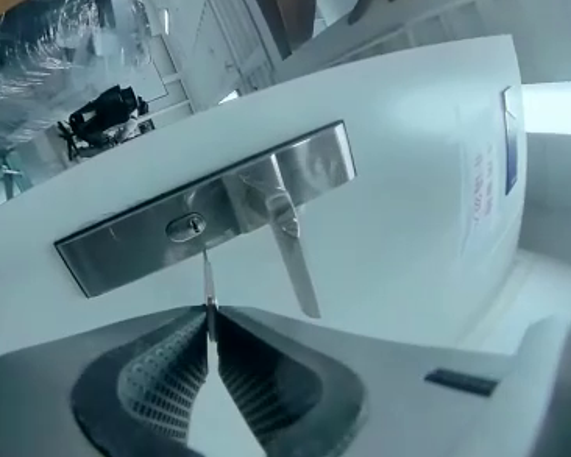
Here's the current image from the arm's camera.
camera to the point at (153, 181) longer than camera to the point at (289, 300)?
[A] No
[B] Yes
A
Given the point at (258, 258) and the point at (387, 226), return the one closer to the camera.
[A] the point at (387, 226)
[B] the point at (258, 258)
B
From this vantage point, how far off is the point at (192, 0)?
[A] 4839 millimeters
[B] 2297 millimeters
B
Measure how much further back the point at (350, 178) is relative to the point at (226, 106).
[A] 45 millimeters
[B] 90 millimeters
B
how far away is the point at (289, 300) from the point at (192, 0)
[A] 456 millimeters
[B] 1976 millimeters
[C] 4112 millimeters
[D] 950 millimeters
C
